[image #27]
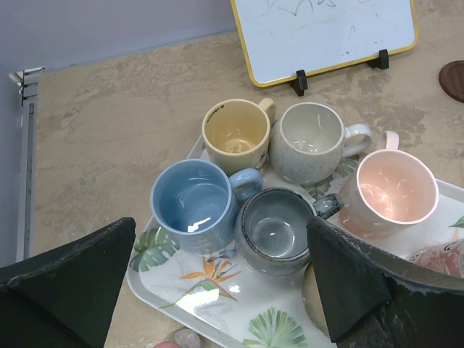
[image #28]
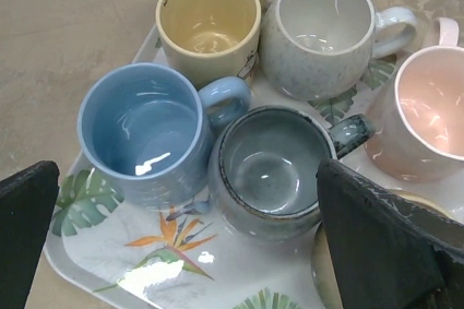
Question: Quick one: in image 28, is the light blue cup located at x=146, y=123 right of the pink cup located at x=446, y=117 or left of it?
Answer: Left.

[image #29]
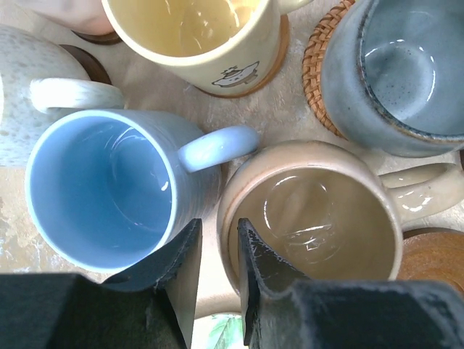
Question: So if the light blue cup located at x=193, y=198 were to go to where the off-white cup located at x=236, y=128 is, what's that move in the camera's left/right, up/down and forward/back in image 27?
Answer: 2.2 inches right, 3.7 inches up, 0.1 inches forward.

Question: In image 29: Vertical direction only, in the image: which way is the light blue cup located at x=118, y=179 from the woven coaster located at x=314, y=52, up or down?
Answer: Down.

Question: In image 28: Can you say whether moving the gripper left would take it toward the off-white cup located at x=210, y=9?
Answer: No.

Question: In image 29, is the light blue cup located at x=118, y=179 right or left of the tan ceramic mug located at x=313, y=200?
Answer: Left.

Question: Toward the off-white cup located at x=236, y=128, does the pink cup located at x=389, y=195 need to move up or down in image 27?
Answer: Up.

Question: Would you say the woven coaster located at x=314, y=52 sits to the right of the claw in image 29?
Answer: Yes.

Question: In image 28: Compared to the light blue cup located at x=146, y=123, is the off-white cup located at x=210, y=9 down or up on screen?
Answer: Up.

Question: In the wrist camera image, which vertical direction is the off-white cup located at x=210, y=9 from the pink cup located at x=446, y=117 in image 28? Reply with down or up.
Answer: Up.

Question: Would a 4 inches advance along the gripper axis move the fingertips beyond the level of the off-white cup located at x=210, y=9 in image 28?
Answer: No.

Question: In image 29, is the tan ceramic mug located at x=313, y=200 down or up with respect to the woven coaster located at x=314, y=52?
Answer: Down.

